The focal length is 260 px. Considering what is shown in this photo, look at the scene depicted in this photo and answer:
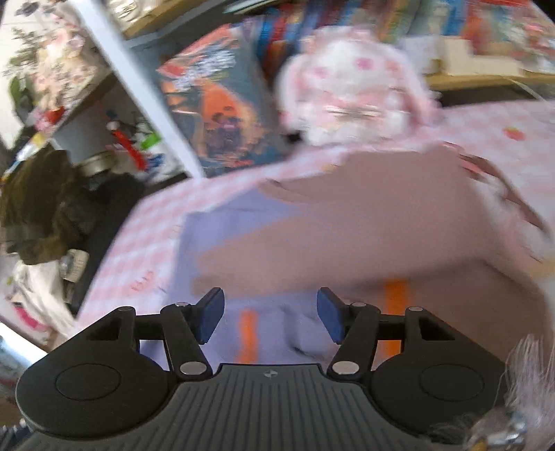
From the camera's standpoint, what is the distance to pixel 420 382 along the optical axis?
0.148ft

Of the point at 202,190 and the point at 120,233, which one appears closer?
the point at 202,190

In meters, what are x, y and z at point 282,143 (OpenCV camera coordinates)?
(0.021, -0.134, 0.383)

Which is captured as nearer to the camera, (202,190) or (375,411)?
(375,411)

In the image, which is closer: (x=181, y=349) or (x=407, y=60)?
(x=181, y=349)

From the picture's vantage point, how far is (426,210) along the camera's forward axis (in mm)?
209

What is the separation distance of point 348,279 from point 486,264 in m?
0.125

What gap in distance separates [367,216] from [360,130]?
0.146 metres

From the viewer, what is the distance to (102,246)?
17.73 inches

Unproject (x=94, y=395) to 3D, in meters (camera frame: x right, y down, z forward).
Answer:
(-0.038, 0.036, 0.039)

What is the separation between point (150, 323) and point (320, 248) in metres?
0.178

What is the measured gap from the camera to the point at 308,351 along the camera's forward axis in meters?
0.179

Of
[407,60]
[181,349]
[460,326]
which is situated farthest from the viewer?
[407,60]

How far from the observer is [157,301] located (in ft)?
0.986

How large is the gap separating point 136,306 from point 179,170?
1.180 feet

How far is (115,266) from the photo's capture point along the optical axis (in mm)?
410

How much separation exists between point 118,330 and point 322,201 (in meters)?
0.246

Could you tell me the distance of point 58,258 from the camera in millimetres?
423

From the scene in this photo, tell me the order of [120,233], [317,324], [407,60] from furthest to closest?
[120,233] → [407,60] → [317,324]

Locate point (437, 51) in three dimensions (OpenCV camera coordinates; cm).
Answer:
(30.2, -32.0, 30.1)

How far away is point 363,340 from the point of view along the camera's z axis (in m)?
0.068

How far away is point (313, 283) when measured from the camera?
21.2 centimetres

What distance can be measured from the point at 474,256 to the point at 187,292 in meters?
0.281
